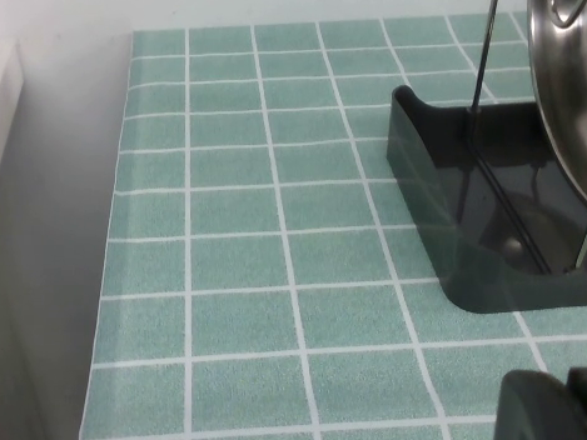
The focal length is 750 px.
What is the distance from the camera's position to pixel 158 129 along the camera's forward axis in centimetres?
49.0

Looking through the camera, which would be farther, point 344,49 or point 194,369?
point 344,49

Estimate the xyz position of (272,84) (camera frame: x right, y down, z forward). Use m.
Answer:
(-0.015, -0.096, 0.538)

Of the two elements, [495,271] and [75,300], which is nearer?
[495,271]

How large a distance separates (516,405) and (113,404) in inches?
9.44

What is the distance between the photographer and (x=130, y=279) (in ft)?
1.229

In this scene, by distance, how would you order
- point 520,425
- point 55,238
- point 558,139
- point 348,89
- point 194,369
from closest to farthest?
1. point 520,425
2. point 194,369
3. point 558,139
4. point 348,89
5. point 55,238

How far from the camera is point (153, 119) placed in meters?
0.500

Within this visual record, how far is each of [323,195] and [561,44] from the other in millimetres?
155

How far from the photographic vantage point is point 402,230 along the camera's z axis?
407 mm

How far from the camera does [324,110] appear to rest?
509mm

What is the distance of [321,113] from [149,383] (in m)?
0.246

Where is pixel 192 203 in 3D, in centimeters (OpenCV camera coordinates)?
(-5.7, -1.0, 42.6)

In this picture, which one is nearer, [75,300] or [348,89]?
[348,89]

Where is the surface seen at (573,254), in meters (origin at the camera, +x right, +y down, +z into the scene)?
(0.145, 0.018, 0.402)

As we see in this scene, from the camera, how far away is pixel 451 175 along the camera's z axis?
1.502ft

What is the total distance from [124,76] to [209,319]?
0.341 metres

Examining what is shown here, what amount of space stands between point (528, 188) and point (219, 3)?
29.0cm

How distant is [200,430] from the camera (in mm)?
303

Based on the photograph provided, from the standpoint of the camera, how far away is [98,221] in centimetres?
72.5

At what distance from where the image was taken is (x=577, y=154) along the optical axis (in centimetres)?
41.2

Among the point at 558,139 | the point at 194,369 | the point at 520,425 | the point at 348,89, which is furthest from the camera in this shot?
the point at 348,89

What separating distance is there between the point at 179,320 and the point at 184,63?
0.269m
